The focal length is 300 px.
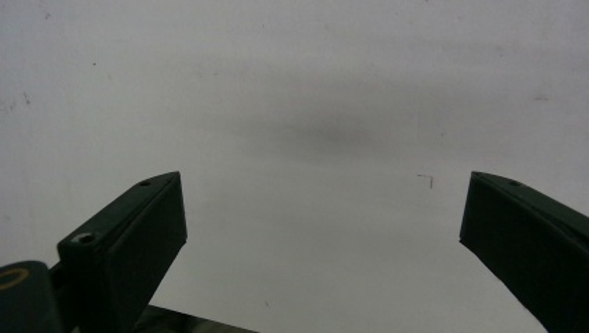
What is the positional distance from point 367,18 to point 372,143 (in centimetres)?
5.5

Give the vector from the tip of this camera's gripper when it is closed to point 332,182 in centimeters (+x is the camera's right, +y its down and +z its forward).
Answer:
(1.0, 0.1, 3.6)

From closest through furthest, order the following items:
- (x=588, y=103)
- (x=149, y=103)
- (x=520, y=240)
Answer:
(x=520, y=240)
(x=588, y=103)
(x=149, y=103)

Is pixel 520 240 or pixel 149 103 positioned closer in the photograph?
pixel 520 240

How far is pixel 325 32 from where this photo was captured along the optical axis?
5.37 inches

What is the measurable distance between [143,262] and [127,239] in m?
0.011

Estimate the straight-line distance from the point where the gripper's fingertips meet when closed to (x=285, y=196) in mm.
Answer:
46

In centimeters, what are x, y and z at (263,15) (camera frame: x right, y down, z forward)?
(-1.4, -7.1, 14.2)

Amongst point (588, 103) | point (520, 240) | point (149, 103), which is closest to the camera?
point (520, 240)

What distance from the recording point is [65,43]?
17.1 cm

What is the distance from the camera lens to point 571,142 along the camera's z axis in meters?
0.121

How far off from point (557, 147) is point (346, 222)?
0.093 meters

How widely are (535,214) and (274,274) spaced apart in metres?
0.127

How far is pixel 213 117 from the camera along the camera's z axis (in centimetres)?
15.7

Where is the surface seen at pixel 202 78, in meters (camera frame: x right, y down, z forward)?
(-0.047, -0.045, 0.155)

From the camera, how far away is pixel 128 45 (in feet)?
0.530

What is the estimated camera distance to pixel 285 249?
16.1 centimetres

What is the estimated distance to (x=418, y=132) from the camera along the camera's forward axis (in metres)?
0.135

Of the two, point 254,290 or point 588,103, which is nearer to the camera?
point 588,103

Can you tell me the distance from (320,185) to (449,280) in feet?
0.250

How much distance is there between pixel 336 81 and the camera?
13.9 cm

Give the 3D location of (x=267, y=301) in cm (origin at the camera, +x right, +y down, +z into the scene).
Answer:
(-1.5, 7.6, 16.9)

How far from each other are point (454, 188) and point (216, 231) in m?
0.124

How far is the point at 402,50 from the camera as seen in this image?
0.428ft

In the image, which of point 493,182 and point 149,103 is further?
point 149,103

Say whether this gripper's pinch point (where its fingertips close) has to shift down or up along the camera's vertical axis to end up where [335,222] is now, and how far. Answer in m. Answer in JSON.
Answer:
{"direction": "down", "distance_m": 0.022}

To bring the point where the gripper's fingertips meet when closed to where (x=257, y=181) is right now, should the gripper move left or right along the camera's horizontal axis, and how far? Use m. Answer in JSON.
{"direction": "left", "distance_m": 0.028}
